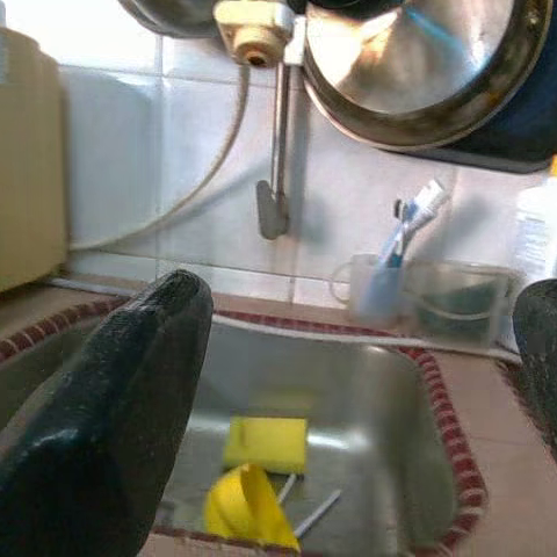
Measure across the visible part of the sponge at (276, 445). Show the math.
True size ≈ 9.3 cm
Edges: (226, 444), (306, 446)
Size in pixels = √((306 − 226)² + (446 − 444)²) = 80 px
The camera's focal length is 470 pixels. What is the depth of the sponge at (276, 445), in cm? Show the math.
Distance = focal length × true size ÷ size in pixels = 470 × 9.3 ÷ 80 = 54.6 cm
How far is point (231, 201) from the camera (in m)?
0.615
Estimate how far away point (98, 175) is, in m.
0.621
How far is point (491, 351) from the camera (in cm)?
52.4
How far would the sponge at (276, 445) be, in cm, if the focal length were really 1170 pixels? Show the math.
Distance = focal length × true size ÷ size in pixels = 1170 × 9.3 ÷ 80 = 136.0 cm
